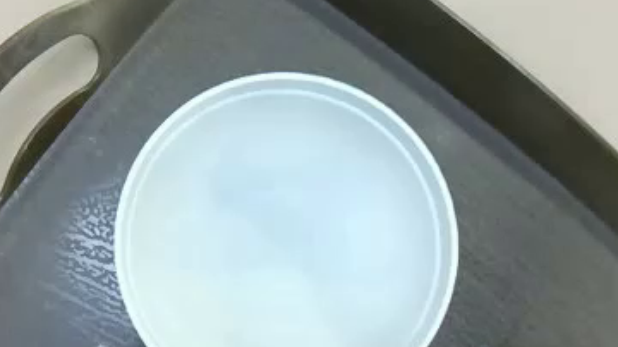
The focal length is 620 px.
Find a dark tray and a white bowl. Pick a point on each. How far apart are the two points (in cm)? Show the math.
Dark tray: at (615, 320), depth ≈ 26.7 cm
White bowl: at (287, 225), depth ≈ 24.5 cm
Difference across the image ≈ 16.4 cm
Depth difference = 26.7 - 24.5 = 2.2 cm
Straight-line distance = √(difference across the image² + depth difference²) = √(16.4² + 2.2²) = 16.5 cm
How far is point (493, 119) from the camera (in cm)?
27.0
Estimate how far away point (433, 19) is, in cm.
25.5
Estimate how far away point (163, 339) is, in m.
0.191
